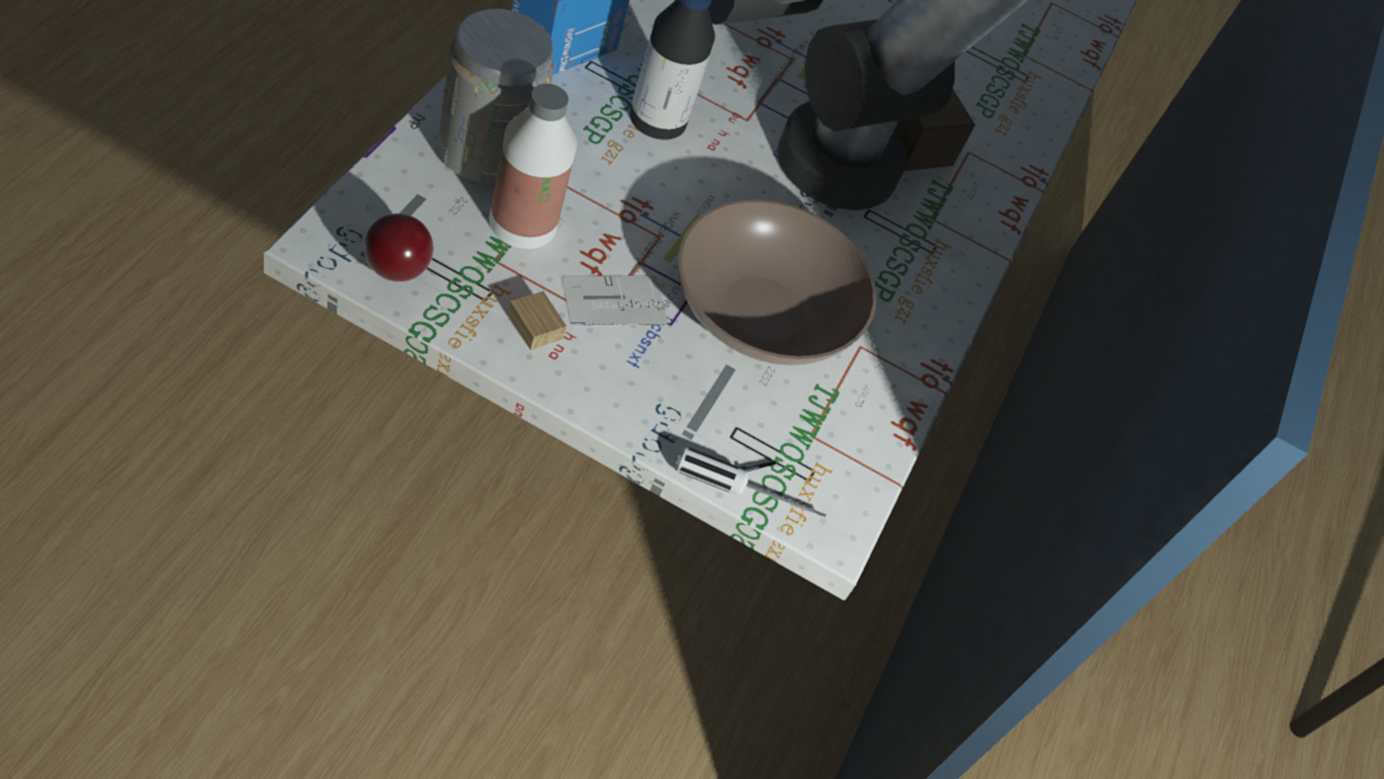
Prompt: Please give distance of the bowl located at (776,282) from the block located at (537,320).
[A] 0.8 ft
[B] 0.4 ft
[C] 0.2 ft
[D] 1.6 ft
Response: [A]

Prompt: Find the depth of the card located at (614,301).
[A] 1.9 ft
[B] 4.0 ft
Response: [B]

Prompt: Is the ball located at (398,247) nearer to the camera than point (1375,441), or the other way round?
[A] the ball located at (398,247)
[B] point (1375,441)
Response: [A]

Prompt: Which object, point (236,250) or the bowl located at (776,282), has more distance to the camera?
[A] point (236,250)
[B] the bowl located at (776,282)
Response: [A]

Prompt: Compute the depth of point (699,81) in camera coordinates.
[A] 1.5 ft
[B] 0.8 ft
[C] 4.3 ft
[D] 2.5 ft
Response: [C]

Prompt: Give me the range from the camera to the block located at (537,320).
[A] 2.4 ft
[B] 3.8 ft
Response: [B]

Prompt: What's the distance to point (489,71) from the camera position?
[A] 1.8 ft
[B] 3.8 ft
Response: [B]

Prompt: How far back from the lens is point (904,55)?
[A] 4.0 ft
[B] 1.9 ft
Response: [A]

